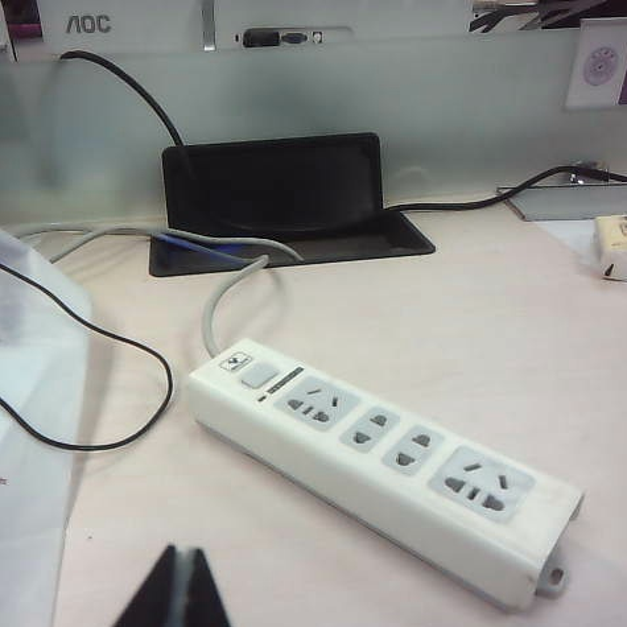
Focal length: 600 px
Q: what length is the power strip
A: It comes to about 7.6 inches.
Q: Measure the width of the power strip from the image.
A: Around 2.3 inches, I'd say.
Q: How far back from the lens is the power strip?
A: I'd estimate 9.7 inches.
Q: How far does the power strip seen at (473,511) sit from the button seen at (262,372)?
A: 5.2 inches or so.
